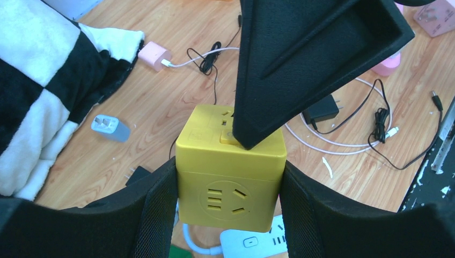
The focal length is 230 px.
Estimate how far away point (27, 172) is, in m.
0.334
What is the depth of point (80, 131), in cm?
40.3
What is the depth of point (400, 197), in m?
0.333
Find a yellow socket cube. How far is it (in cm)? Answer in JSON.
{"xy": [206, 137], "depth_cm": 12.4}
